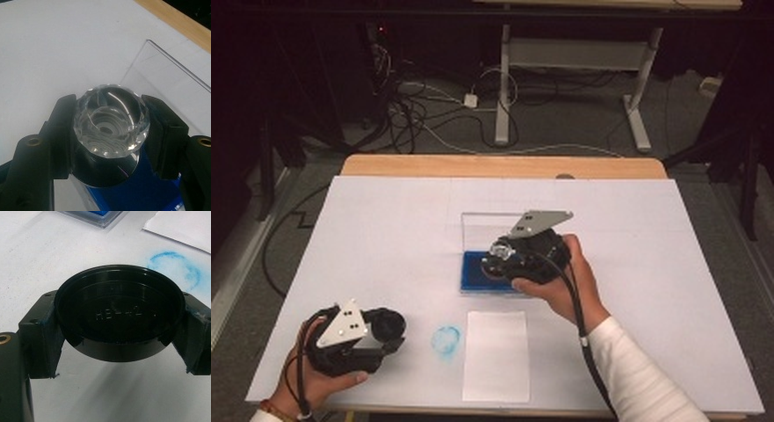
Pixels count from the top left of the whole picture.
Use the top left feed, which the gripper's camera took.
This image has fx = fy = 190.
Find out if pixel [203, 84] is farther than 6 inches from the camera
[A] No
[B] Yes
B
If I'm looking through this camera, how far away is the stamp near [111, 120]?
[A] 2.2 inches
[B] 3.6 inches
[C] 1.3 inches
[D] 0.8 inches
B
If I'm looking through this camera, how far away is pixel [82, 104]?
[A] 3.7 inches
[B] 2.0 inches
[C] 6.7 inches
A
